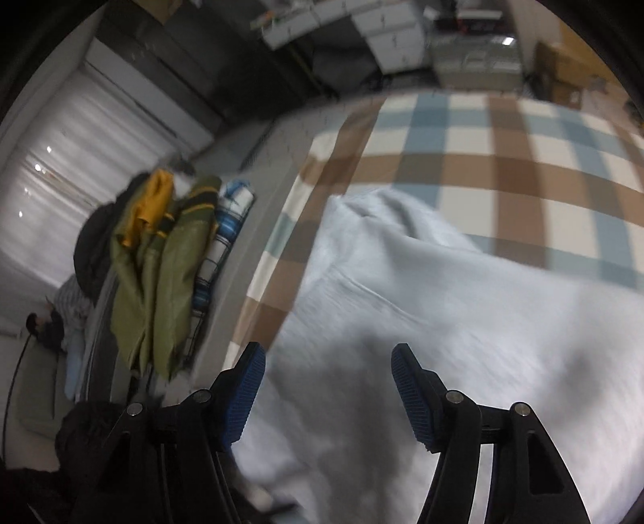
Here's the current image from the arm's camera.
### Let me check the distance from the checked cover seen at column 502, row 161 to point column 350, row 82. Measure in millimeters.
1415 millimetres.

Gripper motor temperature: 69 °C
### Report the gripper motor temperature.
69 °C

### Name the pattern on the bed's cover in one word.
checked

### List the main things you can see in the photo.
bed, white cloth, hanging clothes, curtain, white drawers

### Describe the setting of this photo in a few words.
a bedroom, beside a bed

